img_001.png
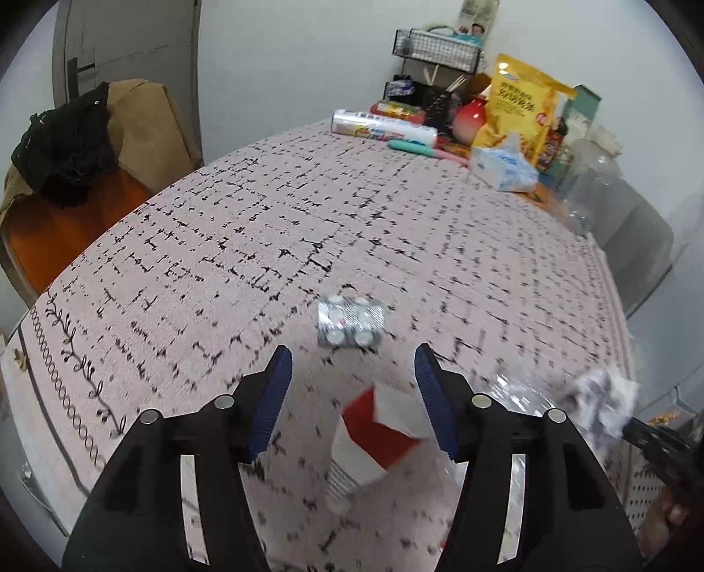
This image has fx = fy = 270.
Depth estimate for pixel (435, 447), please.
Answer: 14.2 cm
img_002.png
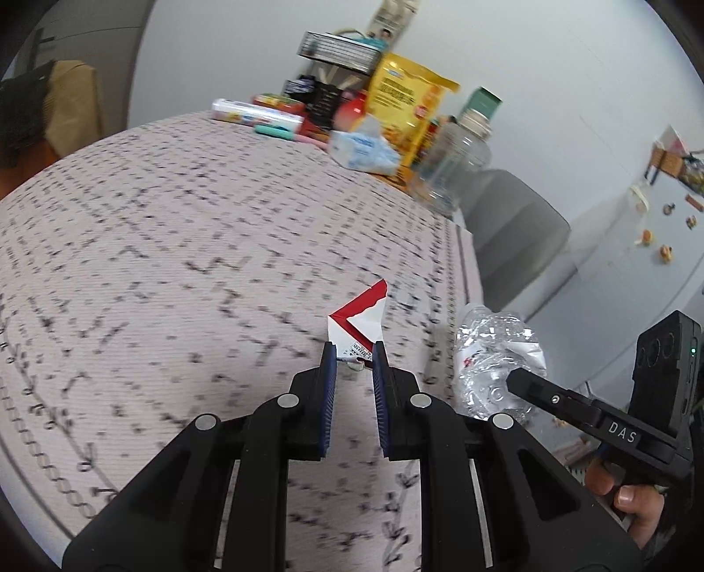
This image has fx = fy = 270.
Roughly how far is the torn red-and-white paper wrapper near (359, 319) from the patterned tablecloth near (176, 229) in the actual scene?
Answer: 20.1 cm
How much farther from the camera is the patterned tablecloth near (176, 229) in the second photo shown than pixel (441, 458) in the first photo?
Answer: 8.5 cm
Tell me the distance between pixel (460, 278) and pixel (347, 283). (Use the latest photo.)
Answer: 19.7 cm
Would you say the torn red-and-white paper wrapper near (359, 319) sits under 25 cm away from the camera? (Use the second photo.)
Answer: yes
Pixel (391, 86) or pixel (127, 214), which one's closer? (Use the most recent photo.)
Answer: pixel (127, 214)
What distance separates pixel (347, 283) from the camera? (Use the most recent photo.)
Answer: 26.8 cm
